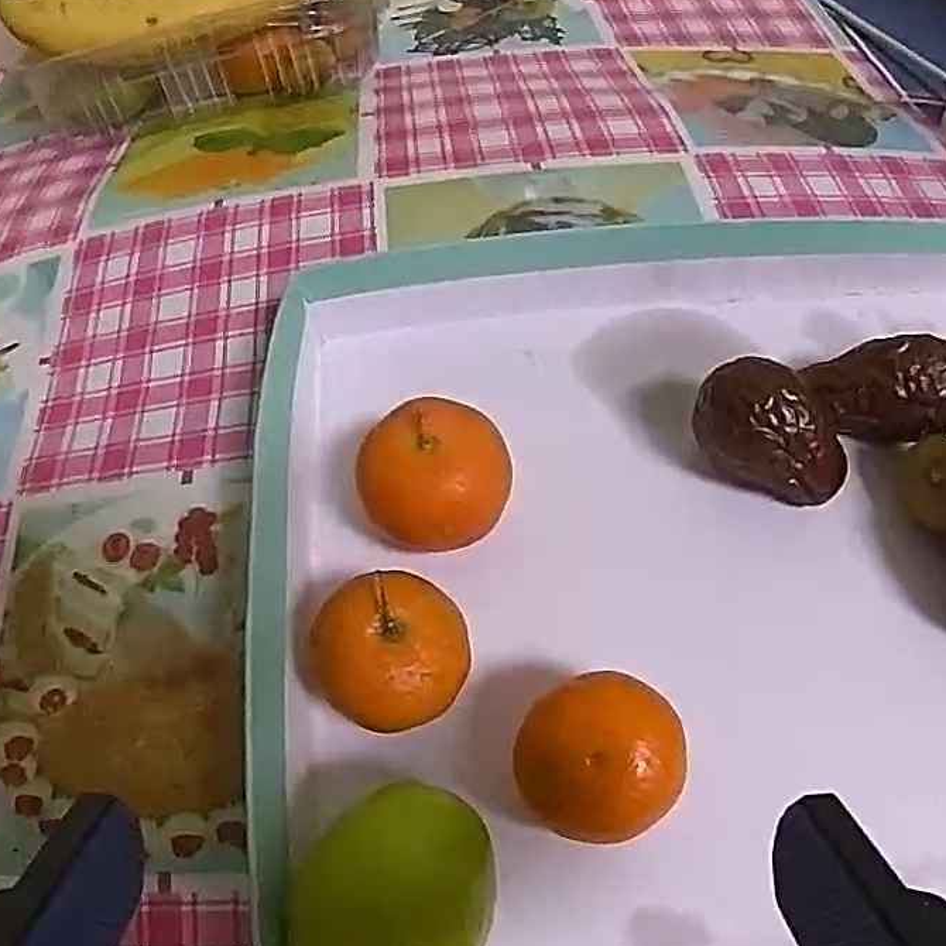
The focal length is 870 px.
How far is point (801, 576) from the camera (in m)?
0.208
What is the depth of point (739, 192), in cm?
28.2
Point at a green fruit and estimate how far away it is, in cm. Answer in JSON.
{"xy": [388, 914], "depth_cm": 14.7}
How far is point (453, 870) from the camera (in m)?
0.153
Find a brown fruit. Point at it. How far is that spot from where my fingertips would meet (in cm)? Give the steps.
Where the fingertips would meet: at (459, 805), depth ~ 12.9 cm
Brown fruit: at (757, 422), depth ~ 20.3 cm
Forward = object depth - fingertip depth = 20.3 - 12.9 = 7.4 cm
Right of the fingertips ~ 7.4 cm
Down from the fingertips ~ -7.2 cm
Distance = sqrt(forward**2 + right**2 + down**2) = sqrt(7.4**2 + 7.4**2 + (-7.2)**2) = 12.7 cm
